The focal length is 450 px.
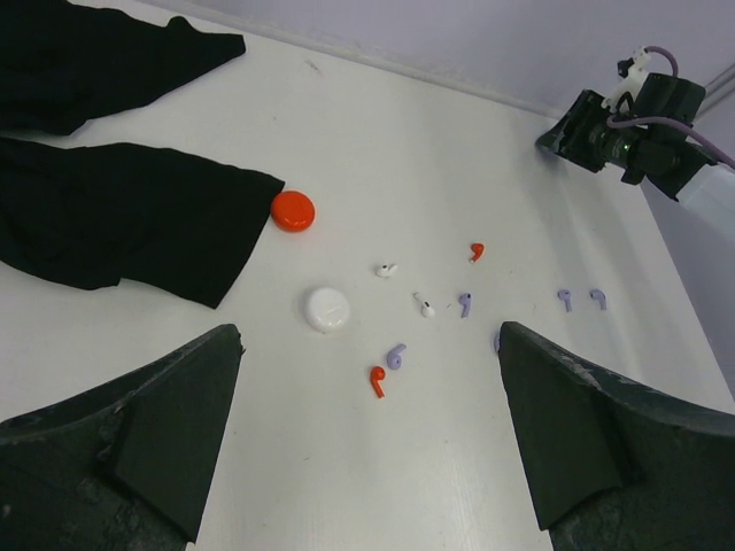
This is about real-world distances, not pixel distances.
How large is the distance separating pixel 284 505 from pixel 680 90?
0.637m

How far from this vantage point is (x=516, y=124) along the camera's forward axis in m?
0.776

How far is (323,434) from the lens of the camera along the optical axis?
42.1cm

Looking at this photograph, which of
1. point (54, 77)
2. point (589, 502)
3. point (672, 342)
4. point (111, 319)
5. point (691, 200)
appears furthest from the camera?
point (672, 342)

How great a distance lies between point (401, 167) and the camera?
61.6cm

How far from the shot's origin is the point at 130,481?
8.2 cm

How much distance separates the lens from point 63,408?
8.3cm

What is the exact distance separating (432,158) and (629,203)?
424 millimetres

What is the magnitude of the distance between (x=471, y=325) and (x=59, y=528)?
510mm

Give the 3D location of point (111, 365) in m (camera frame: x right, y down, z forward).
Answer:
(-0.221, 0.077, 0.375)

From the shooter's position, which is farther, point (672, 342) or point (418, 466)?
point (672, 342)

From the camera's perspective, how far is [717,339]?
785 millimetres

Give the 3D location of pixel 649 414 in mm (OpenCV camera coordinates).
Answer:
(46, 23, 74)

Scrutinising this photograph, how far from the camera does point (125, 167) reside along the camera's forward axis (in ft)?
1.405

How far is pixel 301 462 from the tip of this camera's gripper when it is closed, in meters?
0.302

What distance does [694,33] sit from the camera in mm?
705

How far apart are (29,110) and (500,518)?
597mm

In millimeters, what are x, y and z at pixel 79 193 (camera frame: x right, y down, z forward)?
(-266, -73, 400)

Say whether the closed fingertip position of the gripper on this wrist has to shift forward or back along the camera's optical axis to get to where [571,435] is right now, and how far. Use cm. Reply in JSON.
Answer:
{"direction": "back", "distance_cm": 5.5}

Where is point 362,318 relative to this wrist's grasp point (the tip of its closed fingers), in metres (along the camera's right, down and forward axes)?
(-0.011, 0.029, 0.342)

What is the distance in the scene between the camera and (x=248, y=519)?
368mm

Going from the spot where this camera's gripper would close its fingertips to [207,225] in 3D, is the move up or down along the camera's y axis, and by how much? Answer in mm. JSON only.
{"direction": "up", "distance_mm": 68}

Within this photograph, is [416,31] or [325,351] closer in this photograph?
[325,351]

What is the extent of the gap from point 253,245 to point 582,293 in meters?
0.476

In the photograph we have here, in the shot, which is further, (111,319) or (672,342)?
(672,342)

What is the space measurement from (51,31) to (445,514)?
0.629m

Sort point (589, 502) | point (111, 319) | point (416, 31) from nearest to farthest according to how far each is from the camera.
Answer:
1. point (589, 502)
2. point (111, 319)
3. point (416, 31)
